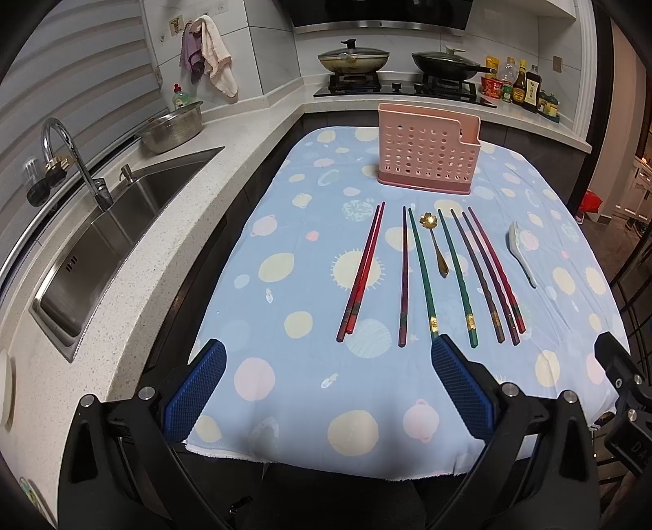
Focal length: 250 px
How much distance separates the camera from the spot at 250,71?
A) 39.2 centimeters
B) 22.5 centimeters
C) 68.5 centimeters
Answer: C
How much distance separates the camera from the spot at 280,56?
A) 83.2 centimeters
B) 147.9 centimeters
Answer: A
How much distance separates the camera from the spot at 390,107?
A) 24.5 centimeters
B) 38.0 centimeters
C) 58.7 centimeters
D) 15.9 centimeters
Answer: B
How much distance separates the camera from the spot at 179,406?
A) 9.9 centimeters
B) 6.3 centimeters
Answer: B
How much distance separates the camera from the spot at 389,89?
A) 84.4 centimeters
B) 51.3 centimeters
Answer: A
How much distance separates the camera from the spot at 336,405?
A) 21.5 centimeters
B) 13.2 centimeters
C) 8.1 centimeters
Answer: A
